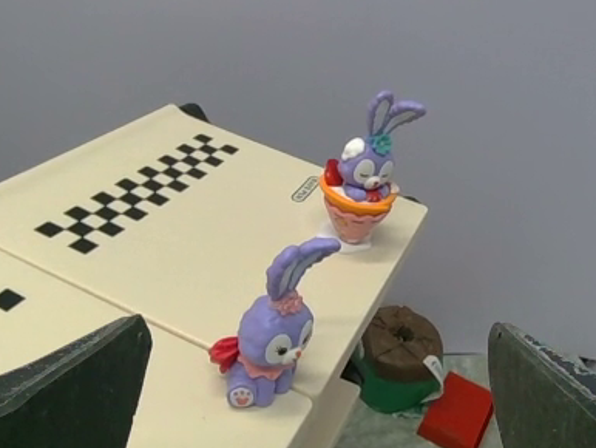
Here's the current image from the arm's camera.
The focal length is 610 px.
**Question:** Depth to the surface at (x=297, y=51), please. [cm] A rough figure will do.
**Answer:** Roughly 71 centimetres.

**Question:** Compute the depth of the surface at (x=442, y=161) in camera coordinates. [cm] A rough figure will do.
**Answer:** Depth: 79 centimetres.

**Question:** Please compute the straight-line distance between the surface at (x=433, y=121) and the surface at (x=221, y=13). [cm] A rough figure will do.
**Answer:** That's roughly 28 centimetres.

**Question:** Looking at this photo, would you say the surface at (x=221, y=13) is nearer to the camera than the surface at (x=300, y=345)?
**Answer:** Nope

